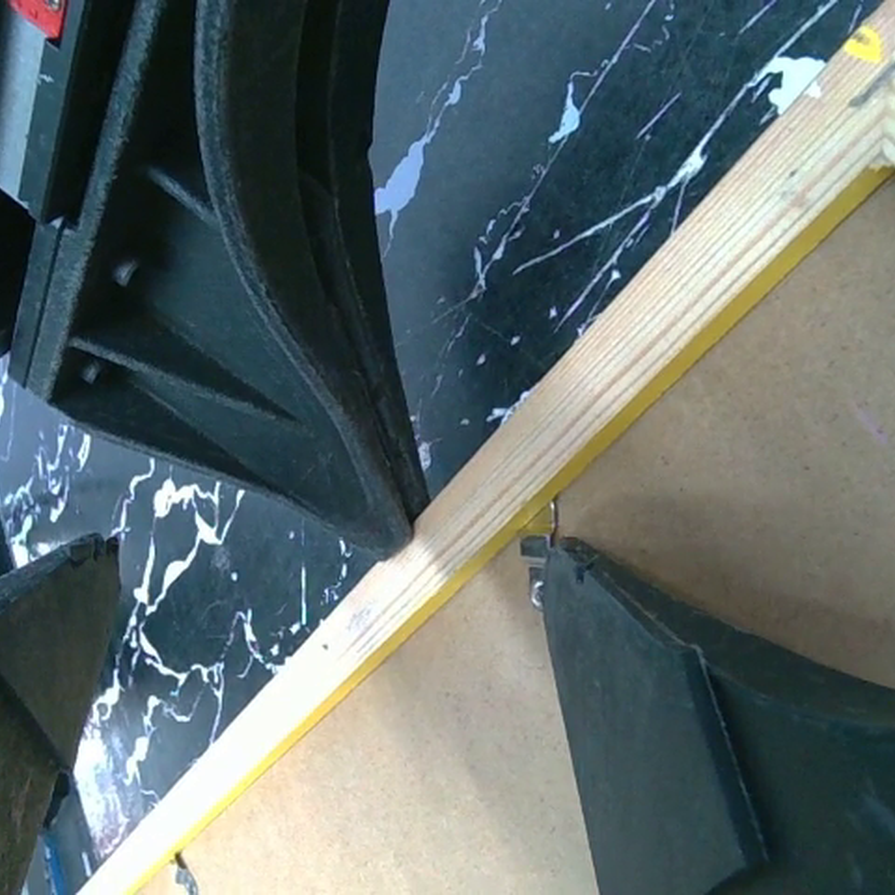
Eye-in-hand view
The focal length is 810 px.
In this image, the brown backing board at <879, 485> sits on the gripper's right.
